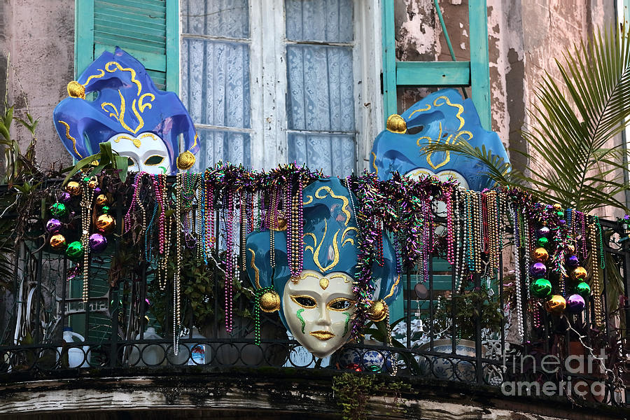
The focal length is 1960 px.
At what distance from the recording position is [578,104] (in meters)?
12.0

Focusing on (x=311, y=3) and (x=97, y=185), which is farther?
(x=311, y=3)

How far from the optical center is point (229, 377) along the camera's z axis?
10.4m

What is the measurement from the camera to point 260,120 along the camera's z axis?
13.1m

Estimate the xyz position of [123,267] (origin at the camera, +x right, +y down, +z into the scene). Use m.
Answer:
(-1.05, 0.31, 10.74)

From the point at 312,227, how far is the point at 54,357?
62.4 inches

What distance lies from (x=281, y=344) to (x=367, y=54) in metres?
3.33

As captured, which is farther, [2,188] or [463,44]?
[463,44]

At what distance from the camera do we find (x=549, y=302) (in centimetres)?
1137

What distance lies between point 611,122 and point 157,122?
2.78 m

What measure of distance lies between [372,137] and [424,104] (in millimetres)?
662

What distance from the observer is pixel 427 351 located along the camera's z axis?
35.9 ft

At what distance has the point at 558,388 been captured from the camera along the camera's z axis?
11187 millimetres

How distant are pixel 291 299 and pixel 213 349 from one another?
51cm

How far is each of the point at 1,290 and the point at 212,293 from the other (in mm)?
1521

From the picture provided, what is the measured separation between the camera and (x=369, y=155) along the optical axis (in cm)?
1248

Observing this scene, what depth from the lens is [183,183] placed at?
35.3 feet

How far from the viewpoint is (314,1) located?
1359 cm

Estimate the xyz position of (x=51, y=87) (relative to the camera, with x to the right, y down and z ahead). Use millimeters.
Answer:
(-1721, -802, 12782)

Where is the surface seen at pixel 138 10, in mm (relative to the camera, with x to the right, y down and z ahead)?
(-1153, -1304, 12818)

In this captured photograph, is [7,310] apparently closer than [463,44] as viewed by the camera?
Yes
